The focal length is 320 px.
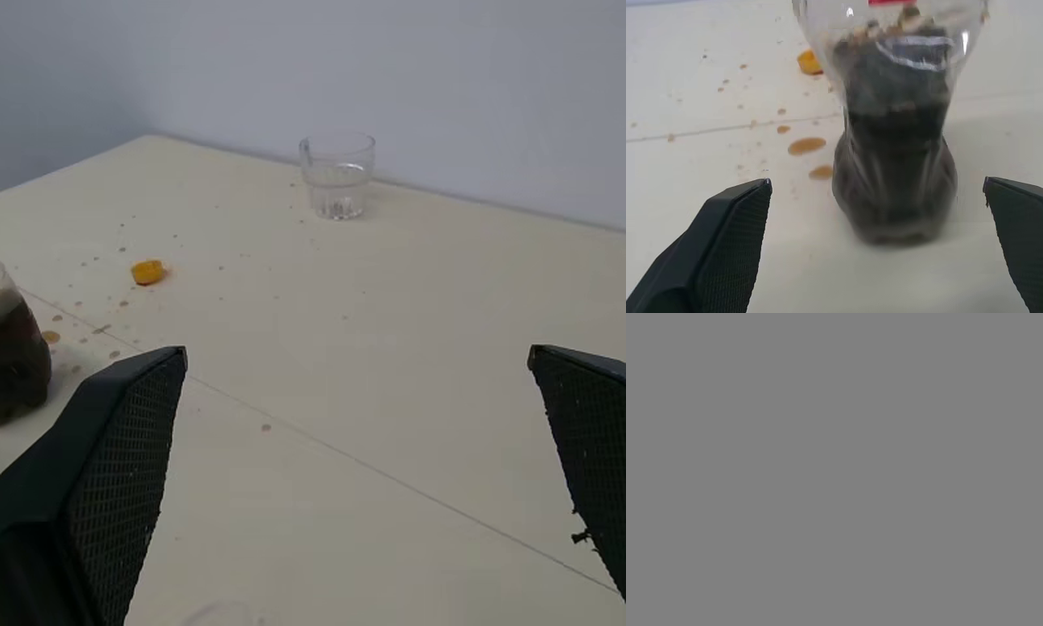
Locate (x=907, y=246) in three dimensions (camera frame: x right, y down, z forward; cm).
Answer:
(3.5, 4.2, 14.7)

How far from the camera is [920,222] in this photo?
0.457 feet

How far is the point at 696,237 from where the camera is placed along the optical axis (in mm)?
67

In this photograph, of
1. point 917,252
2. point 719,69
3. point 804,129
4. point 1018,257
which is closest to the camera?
point 1018,257

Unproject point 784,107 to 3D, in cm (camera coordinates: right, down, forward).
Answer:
(-3.9, -3.8, 25.1)

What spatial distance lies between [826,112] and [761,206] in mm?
154

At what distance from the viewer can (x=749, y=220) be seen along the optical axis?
8.4 cm

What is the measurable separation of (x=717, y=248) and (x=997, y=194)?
0.260 ft

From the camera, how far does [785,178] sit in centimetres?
19.7

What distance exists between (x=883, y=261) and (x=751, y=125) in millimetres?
145

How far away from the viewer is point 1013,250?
3.23 inches

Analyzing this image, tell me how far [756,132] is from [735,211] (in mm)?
162

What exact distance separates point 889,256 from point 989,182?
0.206ft

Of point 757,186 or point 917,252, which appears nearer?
point 757,186

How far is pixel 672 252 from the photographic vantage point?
0.212 ft

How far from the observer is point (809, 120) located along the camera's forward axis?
0.234 m

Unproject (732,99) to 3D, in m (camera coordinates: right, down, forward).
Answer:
(-0.085, -0.048, 0.269)

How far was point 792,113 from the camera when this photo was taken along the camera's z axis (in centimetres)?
24.4

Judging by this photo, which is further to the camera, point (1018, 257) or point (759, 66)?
point (759, 66)

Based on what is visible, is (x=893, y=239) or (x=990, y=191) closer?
(x=990, y=191)

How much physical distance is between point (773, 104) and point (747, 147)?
1.94 inches

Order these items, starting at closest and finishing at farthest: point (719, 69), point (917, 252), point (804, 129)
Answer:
point (917, 252) < point (804, 129) < point (719, 69)

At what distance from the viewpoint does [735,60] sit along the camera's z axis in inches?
12.96
